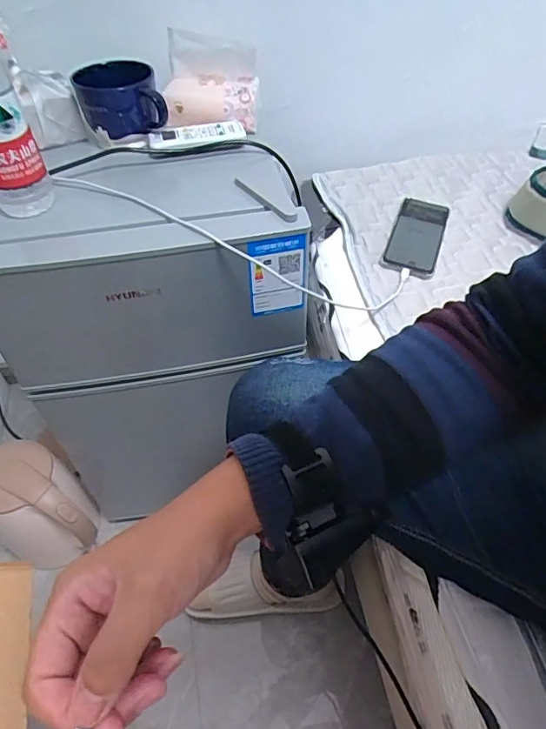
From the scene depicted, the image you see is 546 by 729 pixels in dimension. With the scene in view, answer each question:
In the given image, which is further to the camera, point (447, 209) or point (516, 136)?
point (516, 136)

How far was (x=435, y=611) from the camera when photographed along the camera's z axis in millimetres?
456

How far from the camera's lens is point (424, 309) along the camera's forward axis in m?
0.665

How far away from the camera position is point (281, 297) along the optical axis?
23.87 inches

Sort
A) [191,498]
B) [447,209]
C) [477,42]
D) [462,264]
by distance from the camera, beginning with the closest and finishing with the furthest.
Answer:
[191,498] < [462,264] < [447,209] < [477,42]

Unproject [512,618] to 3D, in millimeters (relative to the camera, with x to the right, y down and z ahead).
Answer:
(214, 227, 438)

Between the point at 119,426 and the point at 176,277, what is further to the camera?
the point at 119,426

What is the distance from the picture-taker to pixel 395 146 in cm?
111.7

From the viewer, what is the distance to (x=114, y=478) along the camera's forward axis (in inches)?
36.70

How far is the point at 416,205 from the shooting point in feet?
2.601

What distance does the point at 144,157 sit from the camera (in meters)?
0.644

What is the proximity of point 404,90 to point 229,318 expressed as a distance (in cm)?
72.8

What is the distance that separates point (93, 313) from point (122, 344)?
0.059 meters

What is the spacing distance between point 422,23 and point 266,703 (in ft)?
3.900

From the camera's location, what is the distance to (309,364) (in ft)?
1.535

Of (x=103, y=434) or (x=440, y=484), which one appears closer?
(x=440, y=484)

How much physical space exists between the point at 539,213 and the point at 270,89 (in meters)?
0.480

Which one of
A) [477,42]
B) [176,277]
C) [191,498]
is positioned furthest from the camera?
[477,42]

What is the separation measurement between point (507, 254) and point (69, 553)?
0.927m

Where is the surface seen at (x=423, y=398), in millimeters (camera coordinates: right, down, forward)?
(109, 25, 353)

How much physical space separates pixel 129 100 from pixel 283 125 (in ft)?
1.194

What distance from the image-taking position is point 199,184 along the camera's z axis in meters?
0.668

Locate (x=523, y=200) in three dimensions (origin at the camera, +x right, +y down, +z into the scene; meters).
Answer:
(0.404, -0.264, 0.788)
